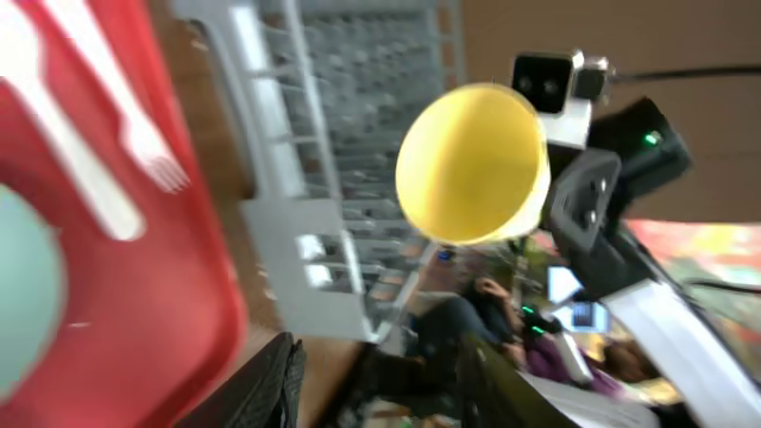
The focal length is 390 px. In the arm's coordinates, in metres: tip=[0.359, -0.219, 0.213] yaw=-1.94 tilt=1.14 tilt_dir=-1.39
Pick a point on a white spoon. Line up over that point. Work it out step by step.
White spoon: at (117, 214)
Where the gripper would land: (36, 288)
Gap right in the picture ≈ 0.053 m
Gap up in the picture ≈ 0.038 m
Picture right, in the arm's axes = (cos(yaw), sin(yaw)) = (cos(-1.94), sin(-1.94)) = (-0.361, -0.933)
Picture up, in the arm's axes = (-sin(yaw), cos(yaw)) = (0.933, -0.361)
Move = gap right × picture right + gap up × picture up = 0.053 × (-0.361, -0.933) + 0.038 × (0.933, -0.361) = (0.016, -0.063) m
New position = tip + move = (0.359, -0.219) + (0.016, -0.063) = (0.375, -0.282) m
Distance to move = √(0.016² + (-0.063)²) = 0.065 m
Lined up to begin with (within 0.02 m)? 0.065 ≥ 0.02, so no
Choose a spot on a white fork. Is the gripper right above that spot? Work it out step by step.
White fork: at (144, 142)
Where the gripper would land: (36, 288)
Gap right in the picture ≈ 0.068 m
Gap up in the picture ≈ 0.088 m
Picture right, in the arm's axes = (cos(yaw), sin(yaw)) = (cos(-1.94), sin(-1.94)) = (-0.361, -0.933)
Picture up, in the arm's axes = (-sin(yaw), cos(yaw)) = (0.933, -0.361)
Move = gap right × picture right + gap up × picture up = 0.068 × (-0.361, -0.933) + 0.088 × (0.933, -0.361) = (0.058, -0.095) m
New position = tip + move = (0.359, -0.219) + (0.058, -0.095) = (0.417, -0.314) m
Distance to move = √(0.058² + (-0.095)²) = 0.111 m
Lined up (within 0.02 m)? 0.111 ≥ 0.02, so no
